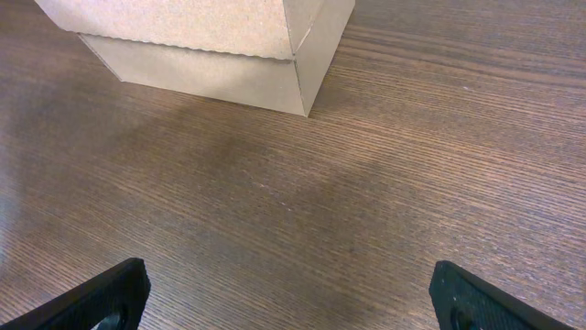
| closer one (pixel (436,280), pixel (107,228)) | pixel (436,280) |
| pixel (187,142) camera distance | 23.7 cm |
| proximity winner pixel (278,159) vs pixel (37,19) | pixel (278,159) |
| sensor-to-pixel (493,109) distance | 20.2 cm |
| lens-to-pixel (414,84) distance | 22.4 cm |
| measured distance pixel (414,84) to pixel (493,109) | 5.6 cm |
